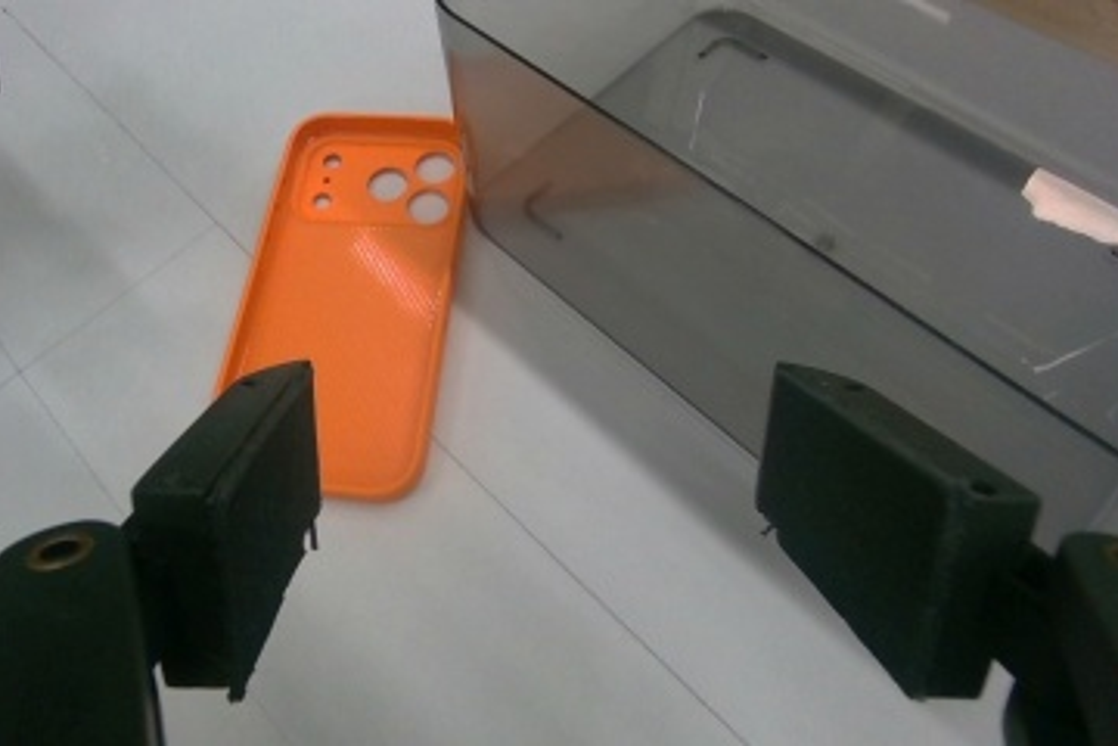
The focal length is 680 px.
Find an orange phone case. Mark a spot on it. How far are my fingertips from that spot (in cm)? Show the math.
Where the fingertips would meet: at (530, 411), depth ≈ 11.2 cm
Orange phone case: at (352, 271), depth ≈ 25.6 cm
Forward = object depth − fingertip depth = 25.6 − 11.2 = 14.4 cm
Right of the fingertips ≈ -5.6 cm
Down from the fingertips ≈ -4.4 cm
Straight-line distance = √(forward² + right² + down²) = √(14.4² + (-5.6)² + (-4.4)²) = 16.1 cm
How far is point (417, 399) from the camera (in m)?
0.232
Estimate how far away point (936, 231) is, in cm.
24.5
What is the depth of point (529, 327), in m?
0.243
